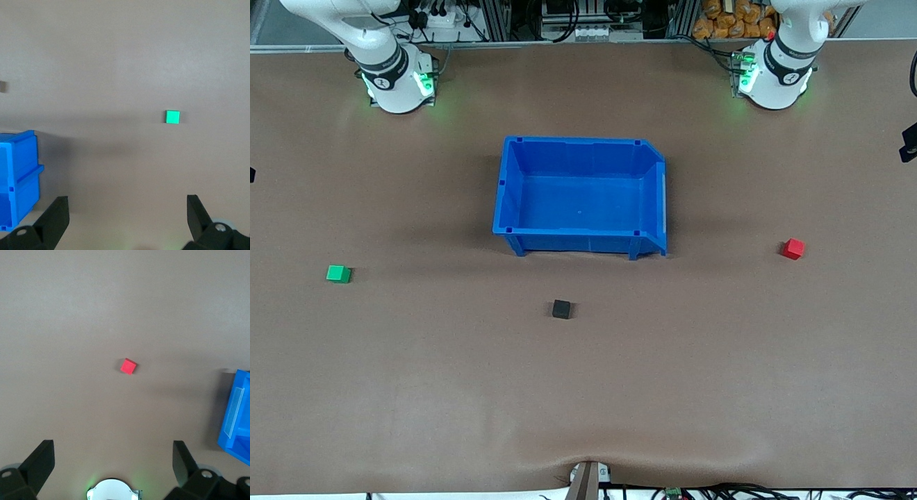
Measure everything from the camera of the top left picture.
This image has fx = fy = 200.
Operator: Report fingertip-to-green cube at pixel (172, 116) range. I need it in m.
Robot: about 0.439 metres
